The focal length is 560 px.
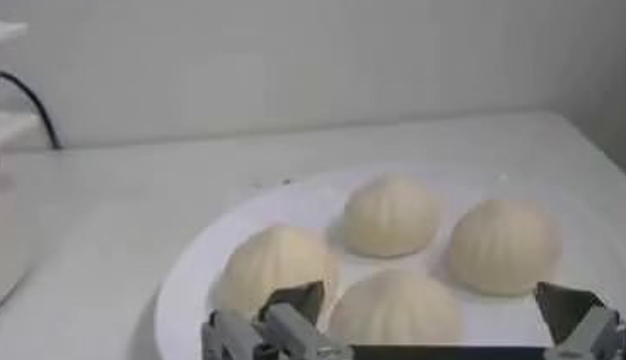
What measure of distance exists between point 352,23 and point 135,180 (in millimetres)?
296

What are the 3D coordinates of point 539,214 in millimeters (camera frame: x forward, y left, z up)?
(368, -157, -24)

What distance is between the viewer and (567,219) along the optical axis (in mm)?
422

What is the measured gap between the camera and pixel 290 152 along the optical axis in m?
0.67

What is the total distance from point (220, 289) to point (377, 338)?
150 mm

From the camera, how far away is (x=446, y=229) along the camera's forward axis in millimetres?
465

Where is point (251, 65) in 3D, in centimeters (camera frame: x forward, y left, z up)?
(67.7, 7.0, 13.5)

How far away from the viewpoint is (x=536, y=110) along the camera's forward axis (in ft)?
2.22

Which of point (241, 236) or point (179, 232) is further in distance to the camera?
point (179, 232)

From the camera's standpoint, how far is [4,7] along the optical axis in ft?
2.21

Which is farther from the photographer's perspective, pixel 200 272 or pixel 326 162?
pixel 326 162

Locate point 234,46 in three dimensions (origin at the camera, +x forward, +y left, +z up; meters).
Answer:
(0.669, 0.088, 0.155)

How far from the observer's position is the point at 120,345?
15.60 inches

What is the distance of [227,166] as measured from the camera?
650mm

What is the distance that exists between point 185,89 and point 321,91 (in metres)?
0.16

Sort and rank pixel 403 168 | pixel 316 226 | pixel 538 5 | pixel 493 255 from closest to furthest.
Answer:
pixel 493 255 < pixel 316 226 < pixel 403 168 < pixel 538 5

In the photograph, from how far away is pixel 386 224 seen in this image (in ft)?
1.37

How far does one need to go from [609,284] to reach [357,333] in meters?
0.18

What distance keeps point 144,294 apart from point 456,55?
431 millimetres

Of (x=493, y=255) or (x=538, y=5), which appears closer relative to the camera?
(x=493, y=255)

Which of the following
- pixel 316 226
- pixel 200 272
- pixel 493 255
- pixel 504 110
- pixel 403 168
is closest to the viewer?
pixel 493 255

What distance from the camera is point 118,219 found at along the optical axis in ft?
1.84

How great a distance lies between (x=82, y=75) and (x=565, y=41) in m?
0.57
